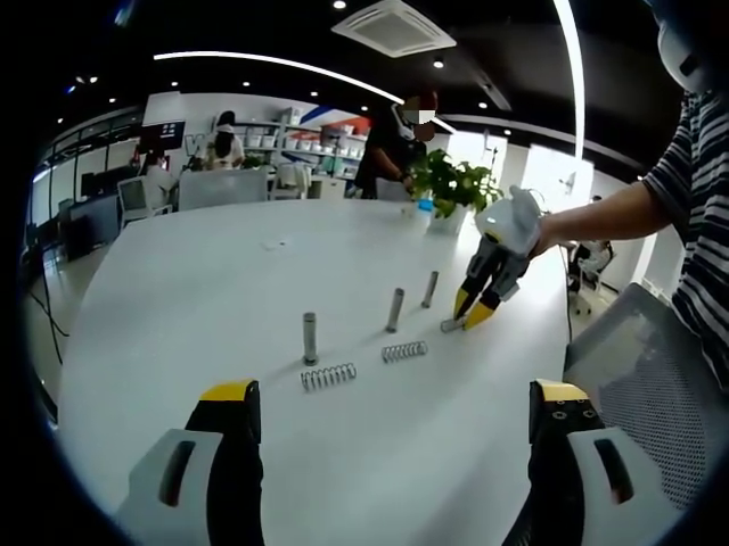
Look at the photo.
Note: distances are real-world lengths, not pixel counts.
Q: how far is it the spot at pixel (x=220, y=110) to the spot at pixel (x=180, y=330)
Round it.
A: 199 inches
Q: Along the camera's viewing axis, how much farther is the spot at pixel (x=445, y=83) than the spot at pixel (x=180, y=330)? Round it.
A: 105 inches
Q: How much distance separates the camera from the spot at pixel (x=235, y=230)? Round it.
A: 22 inches
